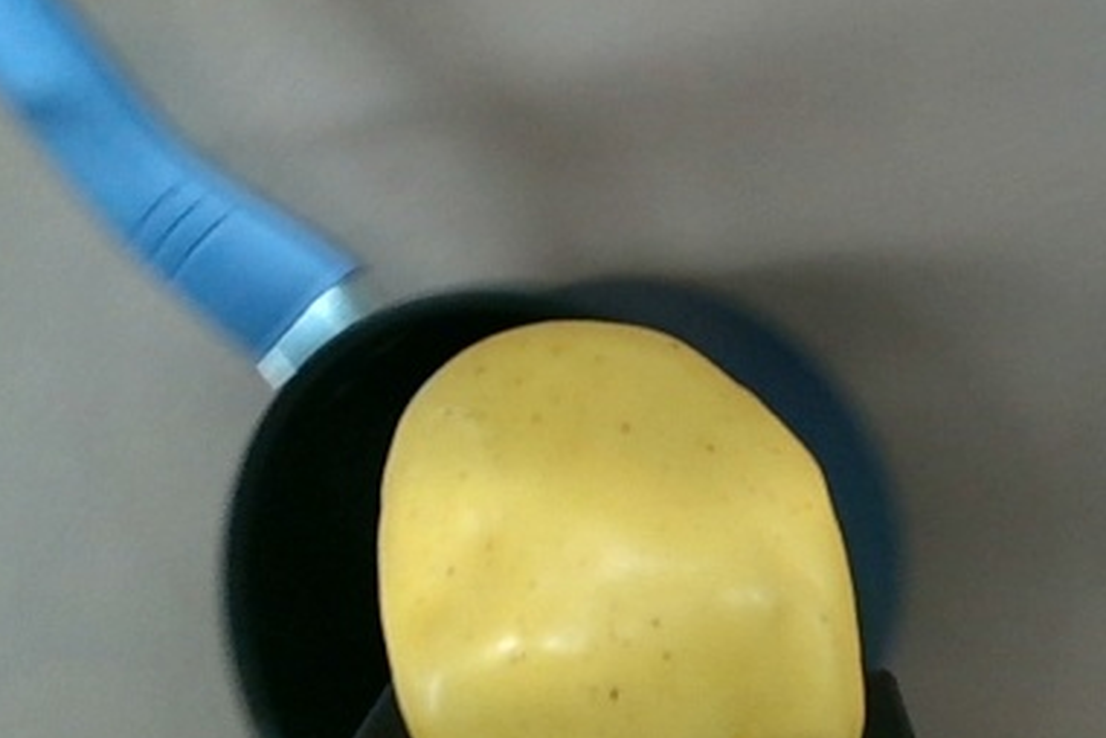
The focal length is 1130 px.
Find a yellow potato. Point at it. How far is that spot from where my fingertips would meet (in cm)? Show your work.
Where the fingertips would meet: at (644, 724), depth ≈ 16.4 cm
Yellow potato: at (616, 588), depth ≈ 12.5 cm
Forward = object depth − fingertip depth = 12.5 − 16.4 = -3.9 cm
Right of the fingertips ≈ 0.0 cm
Down from the fingertips ≈ -2.9 cm
Straight-line distance = √(forward² + right² + down²) = √((-3.9)² + 0.0² + (-2.9)²) = 4.9 cm
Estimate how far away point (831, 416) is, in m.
0.308
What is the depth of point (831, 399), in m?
0.311
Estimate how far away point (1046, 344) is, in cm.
29.5
